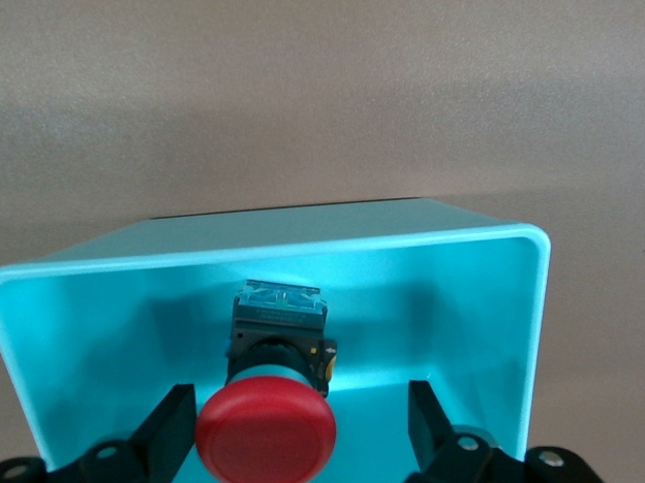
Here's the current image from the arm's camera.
(1) From the camera, how far is the spot at pixel column 543, row 294?
Solution: 0.108 metres
(2) Depth reading at the spot at pixel column 39, row 409?
Solution: 0.110 metres
(3) Please report the distance between the lens and the spot at pixel column 490, row 149.
Solution: 0.166 metres
(4) Which has the lower depth value, the spot at pixel column 245, row 419 or the spot at pixel column 340, row 433?
Solution: The spot at pixel column 245, row 419
(5) Compute the depth of the spot at pixel column 233, row 439 in camera coordinates.
Solution: 0.104 metres
